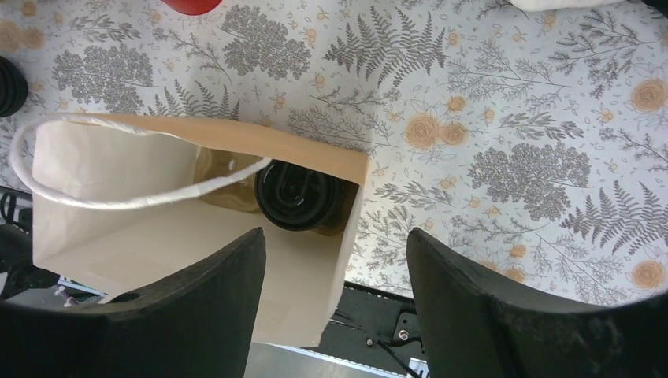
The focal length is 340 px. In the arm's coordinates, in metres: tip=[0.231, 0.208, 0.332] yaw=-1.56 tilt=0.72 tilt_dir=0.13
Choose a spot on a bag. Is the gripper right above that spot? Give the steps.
Bag: at (119, 234)
Spot straight below the gripper: (363, 167)
Error right in the picture ≈ -0.208 m
Error up in the picture ≈ -0.042 m
Picture right, in the arm's axes = (cos(yaw), sin(yaw)) = (cos(-1.56), sin(-1.56)) = (0.011, -1.000)
Picture up, in the arm's axes = (-sin(yaw), cos(yaw)) = (1.000, 0.011)
Move = error right × picture right + error up × picture up = -0.208 × (0.011, -1.000) + (-0.042) × (1.000, 0.011) = (-0.044, 0.208) m
New position = tip + move = (0.231, 0.208) + (-0.044, 0.208) = (0.187, 0.416) m
Distance to move = √((-0.044)² + 0.208²) = 0.213 m
Lined up (within 0.02 m)? 0.213 ≥ 0.02, so no
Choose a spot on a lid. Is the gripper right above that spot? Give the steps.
Lid: at (298, 192)
Spot straight below the gripper: (363, 167)
Error right in the picture ≈ -0.060 m
Error up in the picture ≈ -0.013 m
Picture right, in the arm's axes = (cos(yaw), sin(yaw)) = (cos(-1.56), sin(-1.56)) = (0.011, -1.000)
Picture up, in the arm's axes = (-sin(yaw), cos(yaw)) = (1.000, 0.011)
Move = error right × picture right + error up × picture up = -0.060 × (0.011, -1.000) + (-0.013) × (1.000, 0.011) = (-0.014, 0.060) m
New position = tip + move = (0.231, 0.208) + (-0.014, 0.060) = (0.217, 0.268) m
Distance to move = √((-0.014)² + 0.060²) = 0.062 m
Lined up (within 0.02 m)? 0.062 ≥ 0.02, so no
